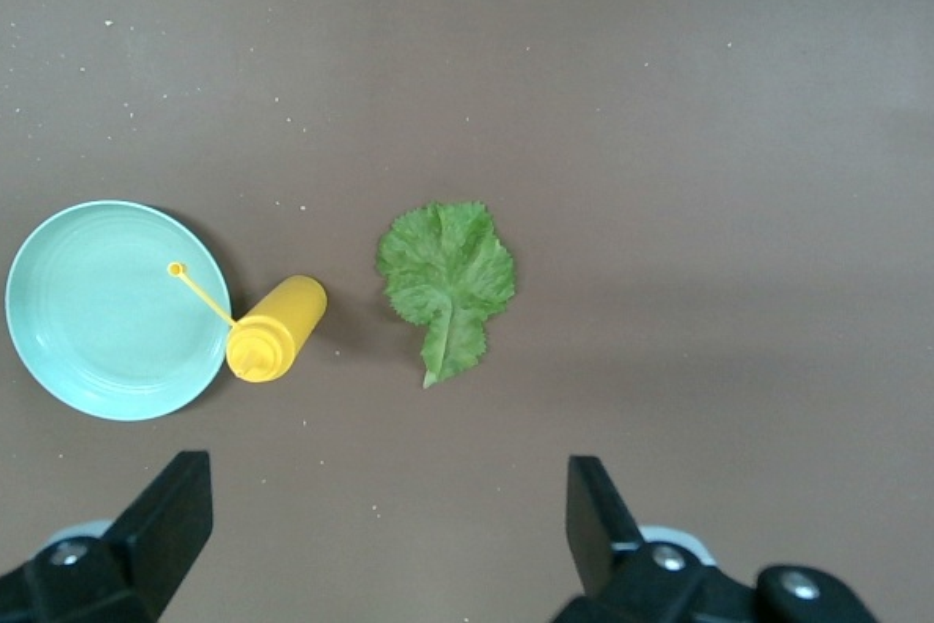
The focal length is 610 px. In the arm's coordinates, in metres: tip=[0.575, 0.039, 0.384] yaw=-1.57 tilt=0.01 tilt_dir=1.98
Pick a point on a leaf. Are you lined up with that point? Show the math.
Leaf: at (447, 268)
Spot straight below the gripper: (423, 264)
Gap right in the picture ≈ 0.021 m
Gap up in the picture ≈ -0.004 m
Picture right, in the arm's axes = (cos(yaw), sin(yaw)) = (cos(-1.57), sin(-1.57)) = (0.001, -1.000)
Picture up, in the arm's axes = (-sin(yaw), cos(yaw)) = (1.000, 0.001)
Move = gap right · picture right + gap up · picture up = 0.021 · (0.001, -1.000) + (-0.004) · (1.000, 0.001) = (-0.004, -0.021) m
Target = tip + move = (0.575, 0.039) + (-0.004, -0.021) = (0.571, 0.018) m
Length of the move = √((-0.004)² + (-0.021)²) = 0.021 m
Lined up (within 0.02 m)? 0.021 ≥ 0.02, so no
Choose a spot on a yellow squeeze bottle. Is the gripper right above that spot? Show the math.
Yellow squeeze bottle: at (268, 339)
Spot straight below the gripper: (423, 264)
Gap right in the picture ≈ -0.100 m
Gap up in the picture ≈ -0.029 m
Picture right, in the arm's axes = (cos(yaw), sin(yaw)) = (cos(-1.57), sin(-1.57)) = (0.001, -1.000)
Picture up, in the arm's axes = (-sin(yaw), cos(yaw)) = (1.000, 0.001)
Move = gap right · picture right + gap up · picture up = -0.100 · (0.001, -1.000) + (-0.029) · (1.000, 0.001) = (-0.029, 0.100) m
Target = tip + move = (0.575, 0.039) + (-0.029, 0.100) = (0.546, 0.139) m
Length of the move = √((-0.029)² + 0.100²) = 0.104 m
Lined up (within 0.02 m)? 0.104 ≥ 0.02, so no
